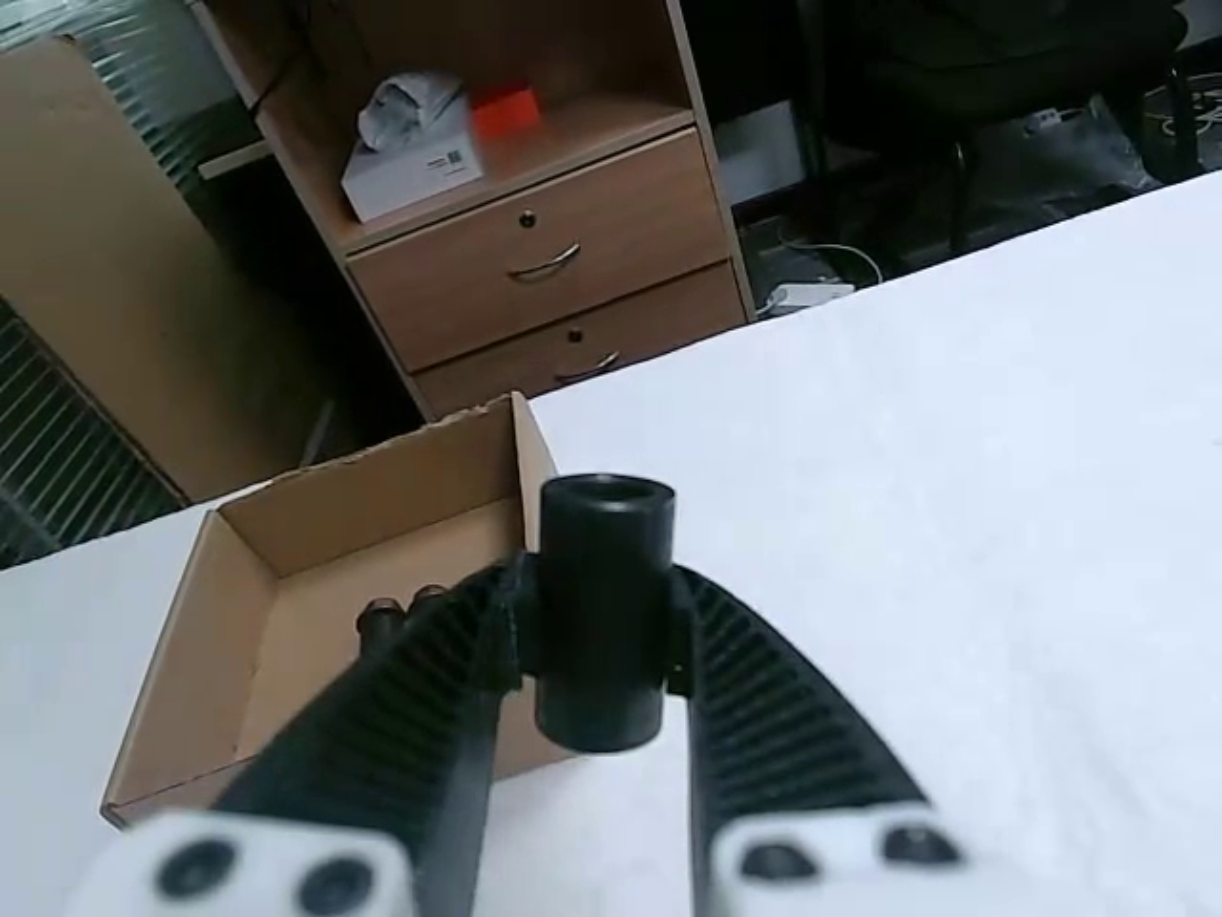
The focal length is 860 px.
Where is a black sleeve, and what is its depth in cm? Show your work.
Location: (602, 602)
Endpoints: (540, 610), (673, 617)
Span in the image = sqrt((673 - 540)**2 + (617 - 610)**2) = 133 px
Actual span ~ 2.1 cm
Distance from the camera = focal length * actual span / span in the image = 860 * 2.1 / 133 = 13.6 cm
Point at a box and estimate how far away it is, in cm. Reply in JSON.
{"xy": [210, 631], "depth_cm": 32.9}
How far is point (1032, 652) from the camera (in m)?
0.247
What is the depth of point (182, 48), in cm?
117.9
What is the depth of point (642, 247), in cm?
97.5
